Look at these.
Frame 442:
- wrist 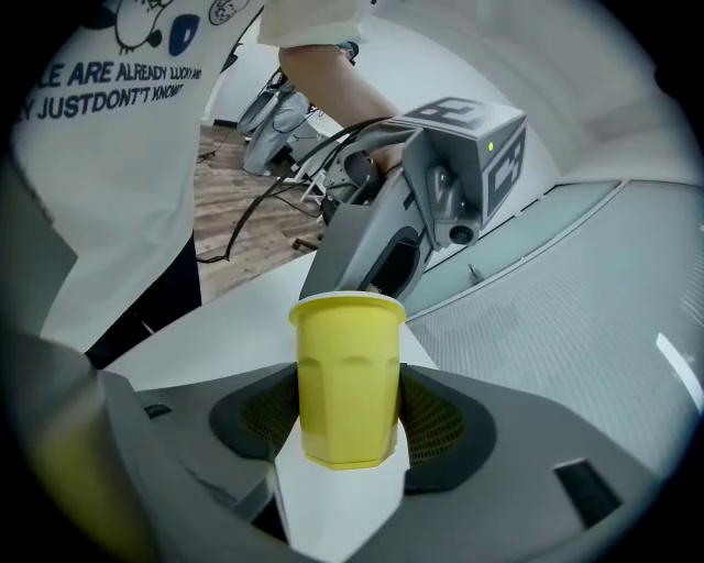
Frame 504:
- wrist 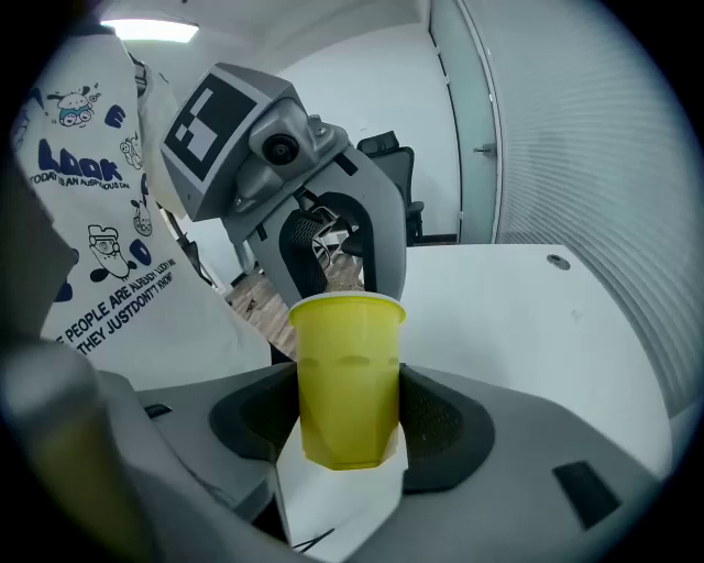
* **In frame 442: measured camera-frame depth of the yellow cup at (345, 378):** 6.4 centimetres.
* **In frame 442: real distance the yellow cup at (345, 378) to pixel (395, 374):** 2.8 centimetres.
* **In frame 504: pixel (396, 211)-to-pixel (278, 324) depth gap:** 126.2 centimetres.
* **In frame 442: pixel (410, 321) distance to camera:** 112.9 centimetres.
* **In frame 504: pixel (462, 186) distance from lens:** 132.9 centimetres.
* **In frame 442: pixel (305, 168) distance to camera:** 172.2 centimetres.
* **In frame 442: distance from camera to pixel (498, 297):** 67.7 centimetres.
